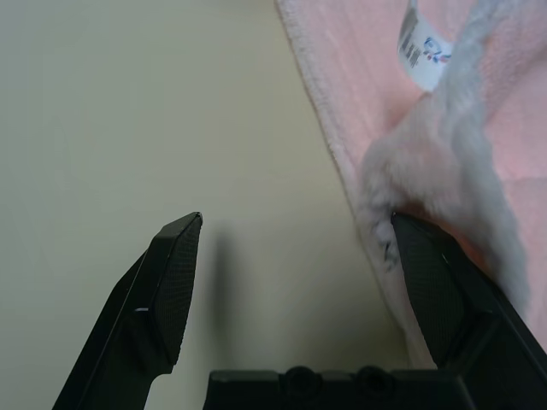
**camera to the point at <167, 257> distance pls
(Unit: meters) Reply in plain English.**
Estimated at 0.095 m.

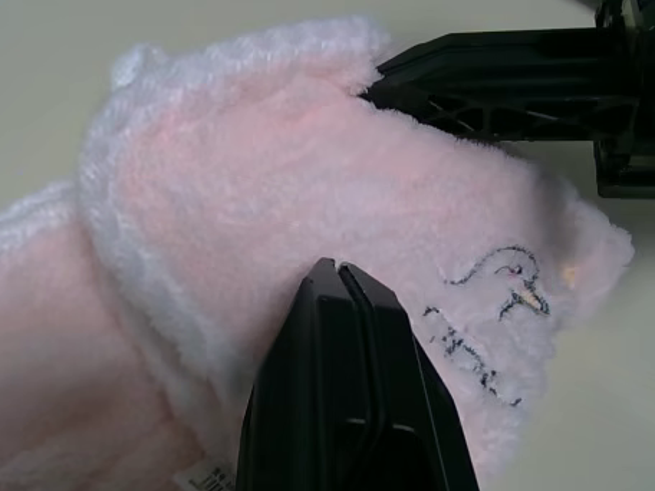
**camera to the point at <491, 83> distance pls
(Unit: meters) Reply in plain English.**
Estimated at 0.177 m.

